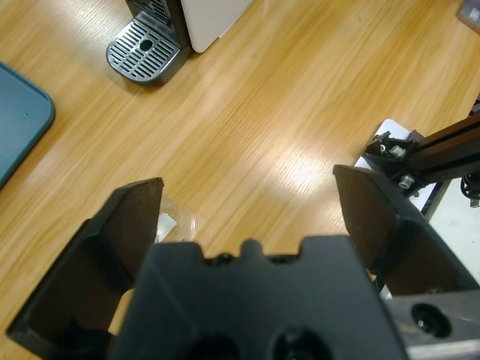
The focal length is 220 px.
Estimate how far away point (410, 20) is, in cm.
36.1
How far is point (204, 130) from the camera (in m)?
0.318
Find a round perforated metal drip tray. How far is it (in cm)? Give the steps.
Position in the image: (139, 54)
Edge pixels: (117, 35), (162, 71)
Size in pixels = √((162 − 117)² + (71 − 35)²) = 58 px
True size ≈ 8.2 cm
Depth = focal length × true size ÷ size in pixels = 220 × 8.2 ÷ 58 = 31.1 cm
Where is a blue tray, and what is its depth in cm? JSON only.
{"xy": [27, 109], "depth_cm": 30.3}
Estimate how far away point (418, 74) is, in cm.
34.8
